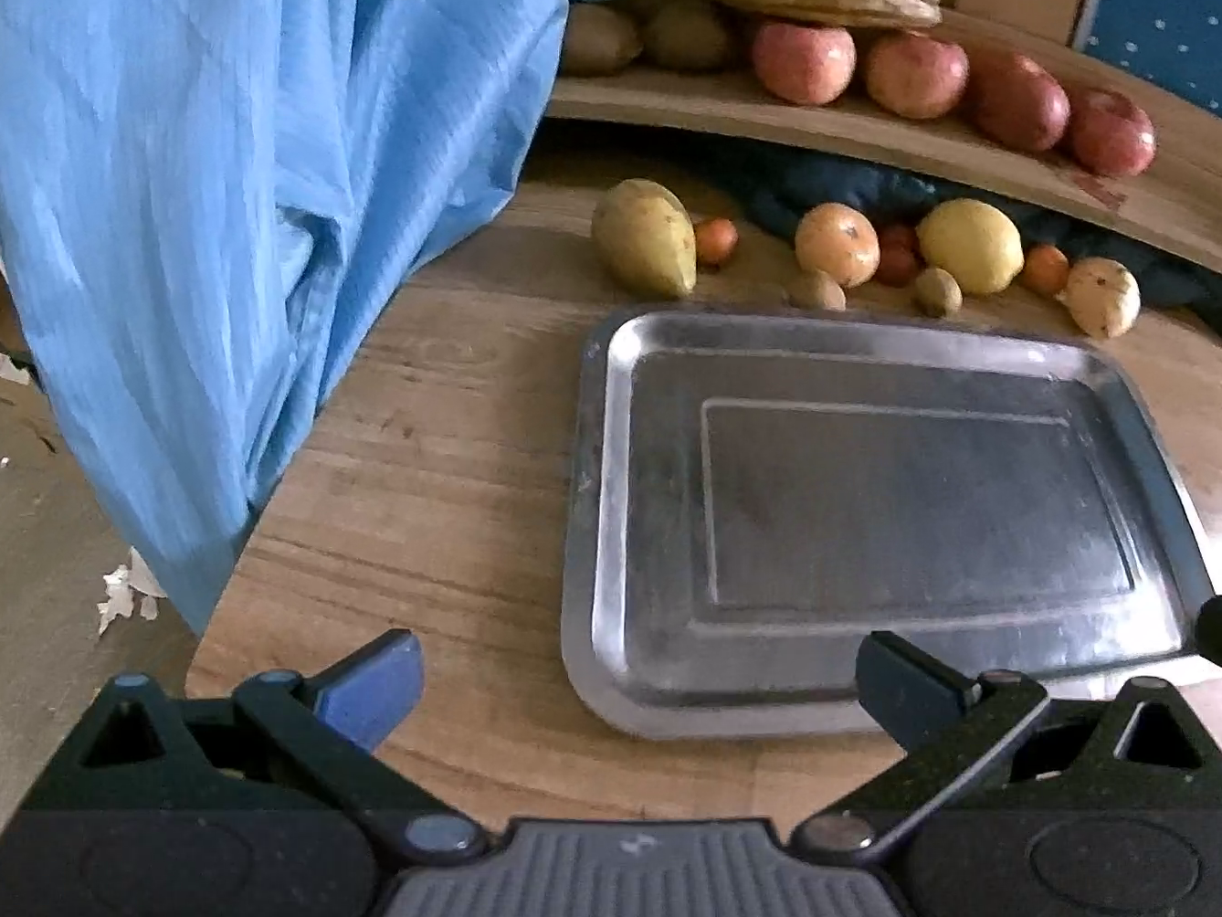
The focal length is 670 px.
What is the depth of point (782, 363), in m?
0.315
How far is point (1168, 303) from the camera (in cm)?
35.5
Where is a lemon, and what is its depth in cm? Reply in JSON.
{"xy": [970, 245], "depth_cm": 32.9}
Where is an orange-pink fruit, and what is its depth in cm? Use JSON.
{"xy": [836, 245], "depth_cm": 32.8}
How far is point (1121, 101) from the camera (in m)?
0.309
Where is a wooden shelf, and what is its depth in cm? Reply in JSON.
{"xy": [1090, 203], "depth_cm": 32.2}
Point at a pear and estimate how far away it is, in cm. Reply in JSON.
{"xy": [646, 237], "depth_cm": 31.5}
